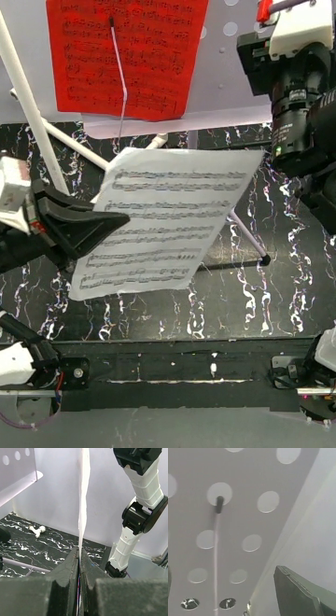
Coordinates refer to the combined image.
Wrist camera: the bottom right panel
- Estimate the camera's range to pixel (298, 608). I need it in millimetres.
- Around 102 millimetres
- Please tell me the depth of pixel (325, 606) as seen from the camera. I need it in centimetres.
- Around 8.0 centimetres
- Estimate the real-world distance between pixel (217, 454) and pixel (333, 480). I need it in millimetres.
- Around 579 millimetres
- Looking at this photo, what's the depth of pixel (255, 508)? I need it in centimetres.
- Around 19.8 centimetres
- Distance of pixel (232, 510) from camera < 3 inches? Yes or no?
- No
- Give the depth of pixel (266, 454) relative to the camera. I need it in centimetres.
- Around 17.5 centimetres
